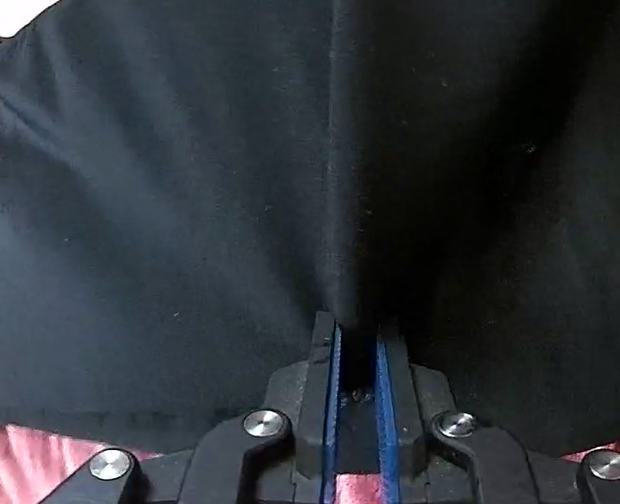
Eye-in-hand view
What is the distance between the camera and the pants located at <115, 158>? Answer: 20.1 cm
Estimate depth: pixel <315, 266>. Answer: 14.1 cm
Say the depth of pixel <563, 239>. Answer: 11.7 cm
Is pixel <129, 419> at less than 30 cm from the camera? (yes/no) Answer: yes
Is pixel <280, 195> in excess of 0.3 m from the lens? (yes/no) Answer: no
